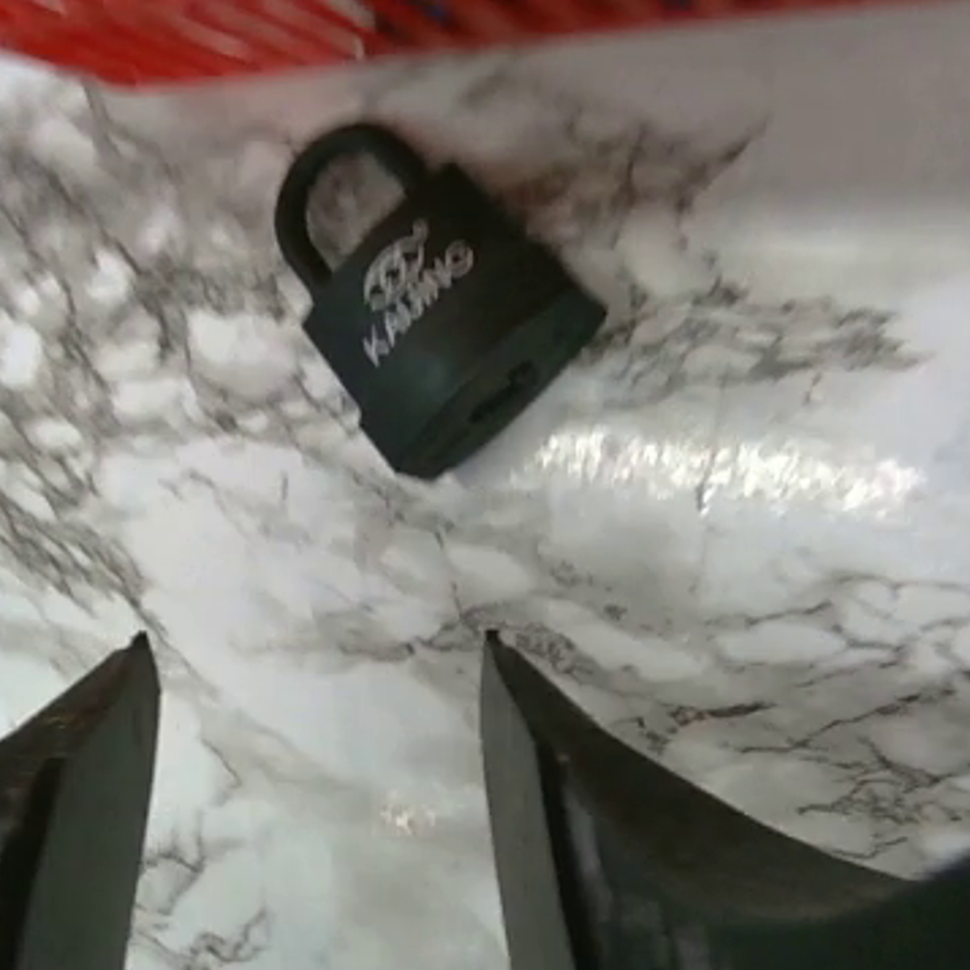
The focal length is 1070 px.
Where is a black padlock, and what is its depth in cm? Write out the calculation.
Pixel: (446, 321)
Edges: (328, 363), (490, 202)
Apparent span = √((490 - 328)² + (363 - 202)²) = 228 px
Physical span ≈ 5.1 cm
Depth = focal length × physical span / apparent span = 1070 × 5.1 / 228 = 23.9 cm
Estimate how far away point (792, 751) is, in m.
0.21
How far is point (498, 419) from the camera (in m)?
0.24
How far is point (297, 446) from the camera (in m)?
0.28
